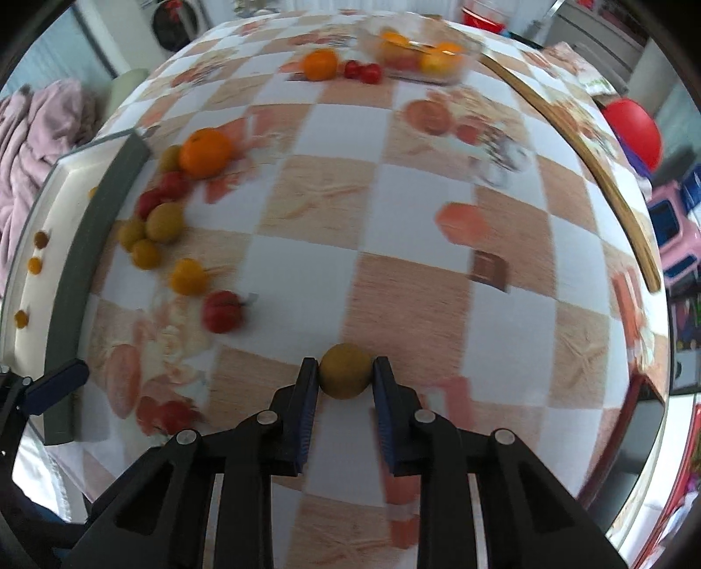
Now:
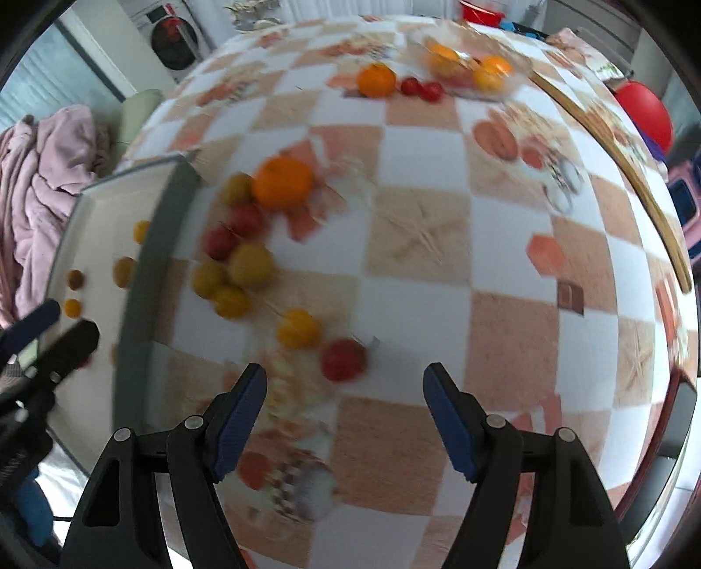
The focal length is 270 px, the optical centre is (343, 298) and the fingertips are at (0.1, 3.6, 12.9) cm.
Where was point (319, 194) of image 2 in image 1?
[237, 164]
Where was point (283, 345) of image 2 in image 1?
[180, 295]
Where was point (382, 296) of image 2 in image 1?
[269, 253]
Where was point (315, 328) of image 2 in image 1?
[201, 280]
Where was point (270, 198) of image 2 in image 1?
[191, 165]
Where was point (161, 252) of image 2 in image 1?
[106, 215]
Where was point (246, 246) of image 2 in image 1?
[162, 206]
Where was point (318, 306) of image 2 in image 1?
[212, 260]
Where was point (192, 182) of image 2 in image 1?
[143, 155]
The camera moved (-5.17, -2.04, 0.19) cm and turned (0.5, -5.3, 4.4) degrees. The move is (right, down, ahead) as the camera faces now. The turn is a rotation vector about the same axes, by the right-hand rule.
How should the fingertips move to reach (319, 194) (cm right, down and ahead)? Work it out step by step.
Match in image 1: (237, 164)
Lens distortion: too large to triangulate
Depth ≈ 17.4 cm
Right of the camera ≈ -1.7 cm
Down from the camera ≈ -7.1 cm
From the fingertips = (right, down, depth) - fingertips = (-1.7, -7.1, 17.4) - (0.1, 3.6, 12.9) = (-1.8, -10.7, 4.5) cm
Would closing now pinch that exact spot? no
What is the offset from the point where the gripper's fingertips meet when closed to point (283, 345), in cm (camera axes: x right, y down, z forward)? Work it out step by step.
Match in image 1: (180, 295)
Lens distortion: too large to triangulate
Depth ≈ 14.0 cm
Right of the camera = (x - centre x) × depth / focal length = (283 - 343) × 14.0 / 270 = -3.1 cm
Down from the camera = (y - centre y) × depth / focal length = (345 - 298) × 14.0 / 270 = 2.4 cm
From the fingertips = (right, down, depth) - fingertips = (-3.1, 2.4, 14.0) - (0.1, 3.6, 12.9) = (-3.2, -1.2, 1.1) cm
Would closing now pinch that exact spot? maybe
